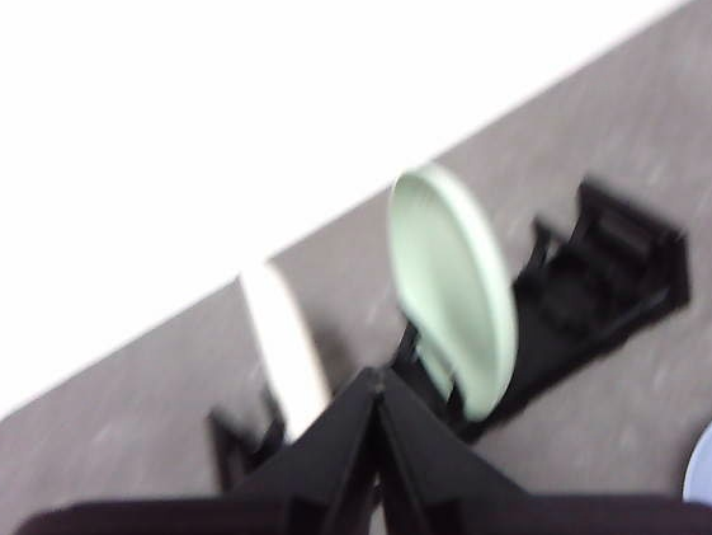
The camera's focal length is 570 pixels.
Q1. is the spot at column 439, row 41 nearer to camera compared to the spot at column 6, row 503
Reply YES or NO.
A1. NO

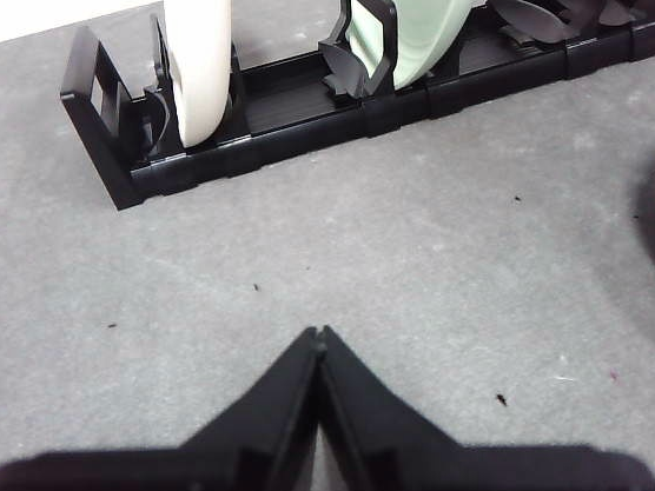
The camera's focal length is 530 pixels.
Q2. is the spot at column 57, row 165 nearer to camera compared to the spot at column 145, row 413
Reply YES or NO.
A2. NO

